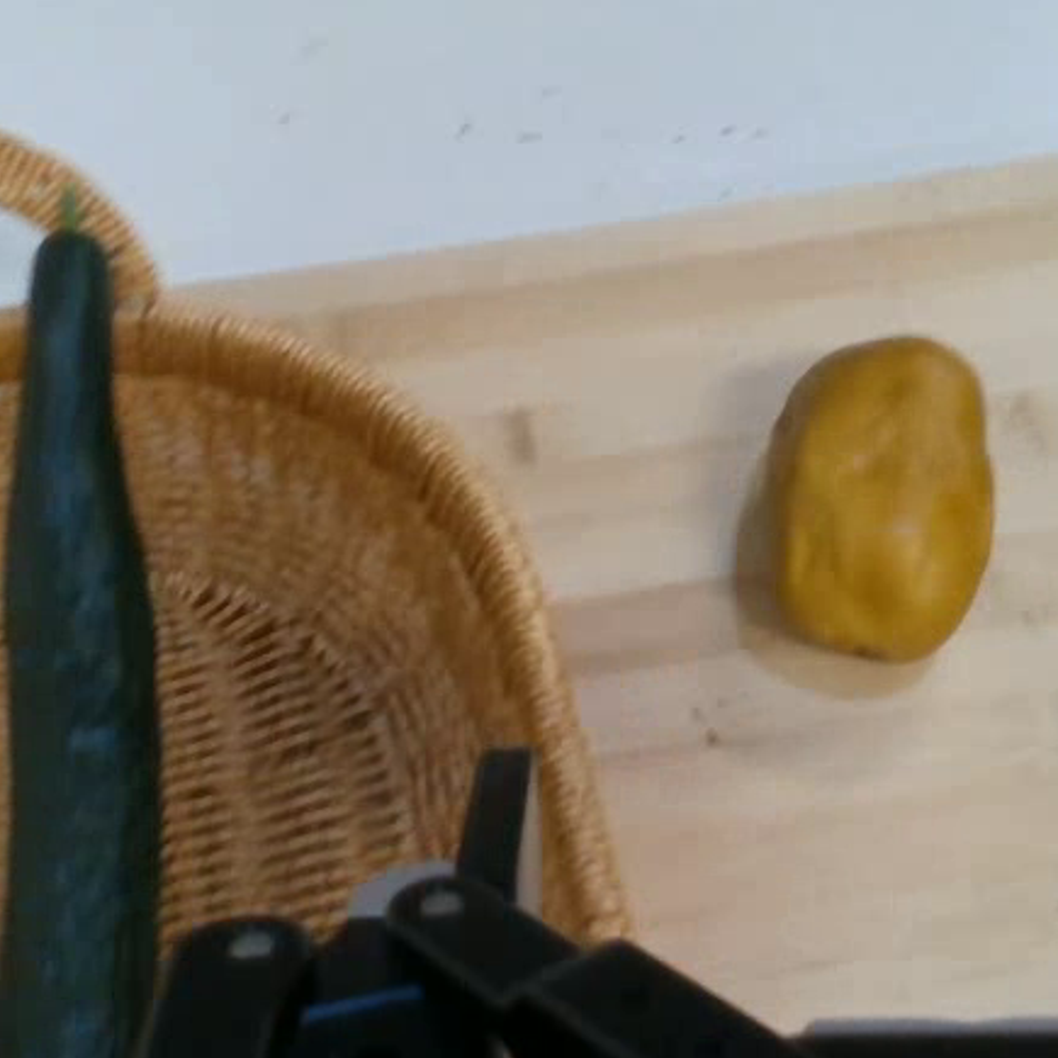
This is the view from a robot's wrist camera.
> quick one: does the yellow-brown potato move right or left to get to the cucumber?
Left
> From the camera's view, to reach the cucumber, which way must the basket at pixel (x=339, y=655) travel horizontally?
Left
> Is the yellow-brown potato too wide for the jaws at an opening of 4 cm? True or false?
True
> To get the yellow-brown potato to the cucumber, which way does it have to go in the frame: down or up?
Down
